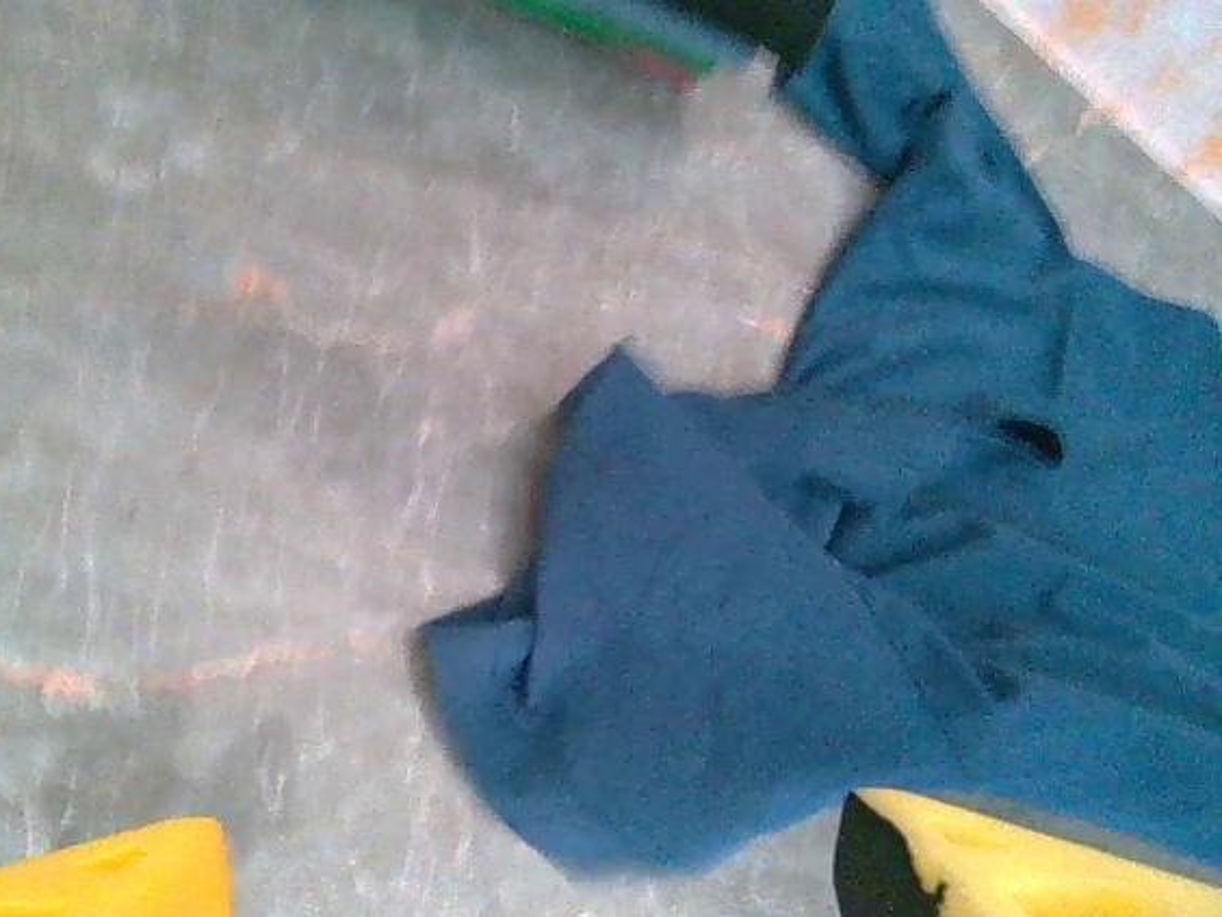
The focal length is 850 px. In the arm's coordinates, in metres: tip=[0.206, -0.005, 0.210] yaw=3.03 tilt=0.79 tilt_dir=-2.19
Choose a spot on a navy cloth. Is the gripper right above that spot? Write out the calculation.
Navy cloth: pixel (926, 564)
Going straight down, the gripper lands at: (262, 756)
Offset right in the picture ≈ 0.287 m
Offset up in the picture ≈ 0.077 m
Picture right, in the arm's axes = (cos(yaw), sin(yaw)) = (cos(3.03), sin(3.03)) = (-0.994, 0.111)
Picture up, in the arm's axes = (-sin(yaw), cos(yaw)) = (-0.111, -0.994)
Move = offset right · picture right + offset up · picture up = 0.287 · (-0.994, 0.111) + 0.077 · (-0.111, -0.994) = (-0.294, -0.045) m
New position = tip + move = (0.206, -0.005) + (-0.294, -0.045) = (-0.088, -0.050) m
Length of the move = √((-0.294)² + (-0.045)²) = 0.297 m
Lined up (within 0.02 m)? 0.297 ≥ 0.02, so no
